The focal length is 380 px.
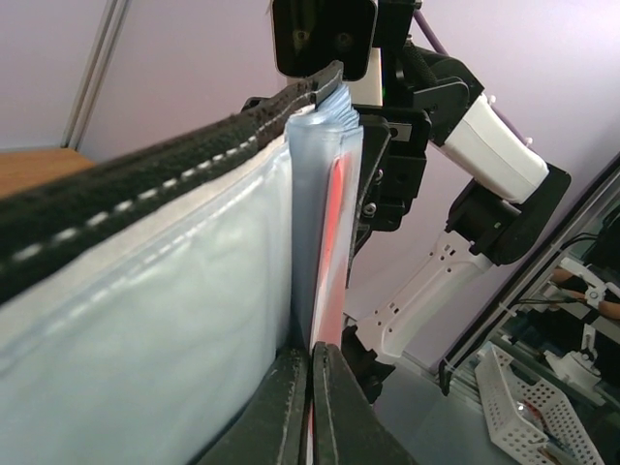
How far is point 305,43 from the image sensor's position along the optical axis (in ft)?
0.530

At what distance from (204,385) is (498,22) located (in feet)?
2.612

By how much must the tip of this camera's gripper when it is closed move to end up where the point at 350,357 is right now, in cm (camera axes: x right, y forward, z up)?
(5.8, 42.1, -14.1)

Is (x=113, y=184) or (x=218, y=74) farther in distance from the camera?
(x=218, y=74)

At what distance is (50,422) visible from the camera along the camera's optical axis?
0.043 metres

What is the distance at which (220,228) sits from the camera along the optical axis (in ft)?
0.203

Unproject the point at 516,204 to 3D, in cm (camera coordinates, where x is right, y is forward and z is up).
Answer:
(23.8, 42.6, 2.8)

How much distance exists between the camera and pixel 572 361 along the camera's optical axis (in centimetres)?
120.1

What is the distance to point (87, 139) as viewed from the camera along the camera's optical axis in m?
0.882

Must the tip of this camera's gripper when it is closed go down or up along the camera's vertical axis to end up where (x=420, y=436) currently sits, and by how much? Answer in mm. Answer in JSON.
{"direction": "down", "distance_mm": 325}

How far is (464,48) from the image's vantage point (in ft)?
2.235

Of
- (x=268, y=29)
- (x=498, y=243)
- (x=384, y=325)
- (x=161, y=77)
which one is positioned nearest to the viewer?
(x=498, y=243)

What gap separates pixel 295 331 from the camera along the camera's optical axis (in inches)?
3.63

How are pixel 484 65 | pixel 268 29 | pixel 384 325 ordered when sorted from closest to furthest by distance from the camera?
1. pixel 384 325
2. pixel 484 65
3. pixel 268 29

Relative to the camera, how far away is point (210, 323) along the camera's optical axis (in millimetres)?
64

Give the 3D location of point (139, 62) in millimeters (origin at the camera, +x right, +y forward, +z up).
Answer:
(-360, 810, 360)

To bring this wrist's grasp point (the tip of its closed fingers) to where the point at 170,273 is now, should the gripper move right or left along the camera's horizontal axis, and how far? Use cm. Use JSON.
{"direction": "left", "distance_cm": 2.1}

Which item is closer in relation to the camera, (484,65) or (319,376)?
(319,376)

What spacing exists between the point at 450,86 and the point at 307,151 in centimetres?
23.3

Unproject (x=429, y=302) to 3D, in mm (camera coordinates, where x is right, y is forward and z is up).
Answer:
(157, 485, -94)

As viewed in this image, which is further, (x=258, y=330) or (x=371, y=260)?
(x=371, y=260)

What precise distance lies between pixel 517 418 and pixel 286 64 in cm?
79.3

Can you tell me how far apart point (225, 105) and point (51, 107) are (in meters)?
0.366

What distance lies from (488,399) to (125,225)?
95.1cm

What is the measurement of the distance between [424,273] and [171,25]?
0.705m

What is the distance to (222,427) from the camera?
0.067 metres

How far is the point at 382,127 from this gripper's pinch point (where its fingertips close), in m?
0.121
